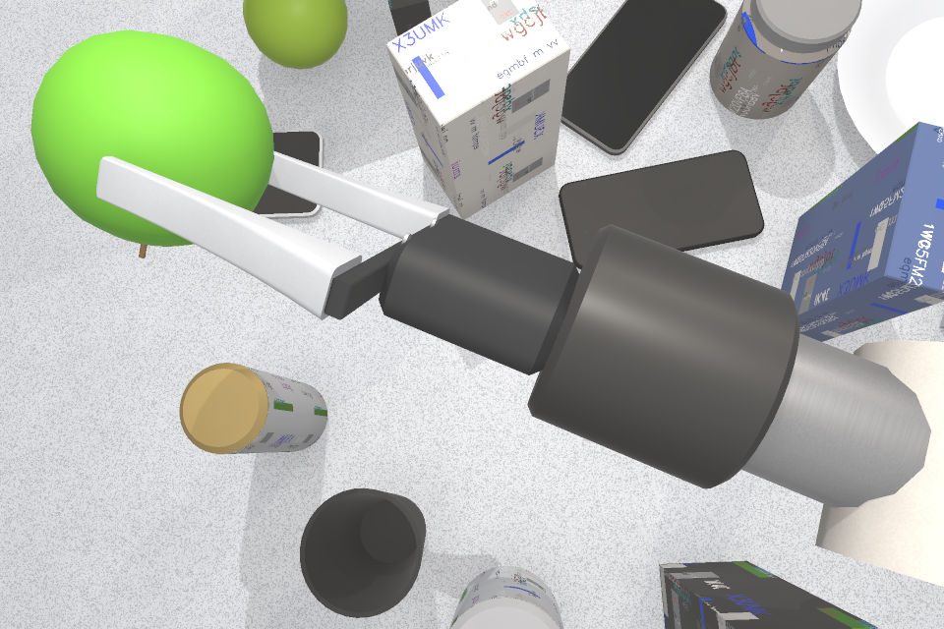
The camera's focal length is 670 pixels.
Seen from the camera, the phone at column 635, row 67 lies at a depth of 0.547 metres.
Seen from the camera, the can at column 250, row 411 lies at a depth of 0.387 metres.
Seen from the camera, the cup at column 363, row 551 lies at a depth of 0.488 metres.
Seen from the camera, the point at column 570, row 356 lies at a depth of 0.208 metres.
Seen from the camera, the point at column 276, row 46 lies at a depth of 0.522 metres.
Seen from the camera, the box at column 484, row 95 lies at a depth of 0.381 metres.
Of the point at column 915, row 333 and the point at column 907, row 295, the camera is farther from the point at column 915, row 333.
